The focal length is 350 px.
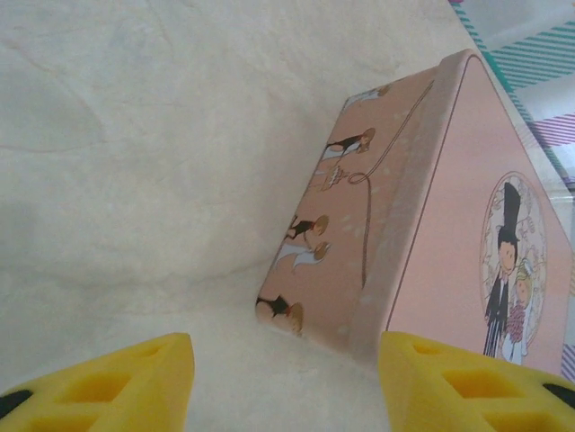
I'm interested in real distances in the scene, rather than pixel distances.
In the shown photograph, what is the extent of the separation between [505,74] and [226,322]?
504mm

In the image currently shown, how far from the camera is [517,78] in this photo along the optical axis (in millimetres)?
477

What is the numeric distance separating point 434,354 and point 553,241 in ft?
0.888

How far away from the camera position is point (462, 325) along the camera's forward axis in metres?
0.173

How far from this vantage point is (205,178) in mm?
181

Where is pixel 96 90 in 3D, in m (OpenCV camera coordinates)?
(-0.080, -0.054, 0.150)

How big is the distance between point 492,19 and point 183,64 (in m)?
0.401

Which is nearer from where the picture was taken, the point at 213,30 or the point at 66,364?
the point at 66,364

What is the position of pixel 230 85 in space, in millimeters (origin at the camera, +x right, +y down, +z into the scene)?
(-28, -72, 192)

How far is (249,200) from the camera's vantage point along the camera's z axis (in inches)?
7.79

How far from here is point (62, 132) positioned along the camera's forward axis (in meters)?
0.142

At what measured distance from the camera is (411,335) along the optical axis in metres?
0.086

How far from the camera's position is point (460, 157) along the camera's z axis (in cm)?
17.6

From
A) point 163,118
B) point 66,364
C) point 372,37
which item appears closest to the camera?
point 66,364

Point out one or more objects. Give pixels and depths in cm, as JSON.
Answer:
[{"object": "pink tin", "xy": [432, 260], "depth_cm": 15.6}]

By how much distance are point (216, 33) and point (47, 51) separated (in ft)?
0.270

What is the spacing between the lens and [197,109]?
18.0 cm

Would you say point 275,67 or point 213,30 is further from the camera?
point 275,67
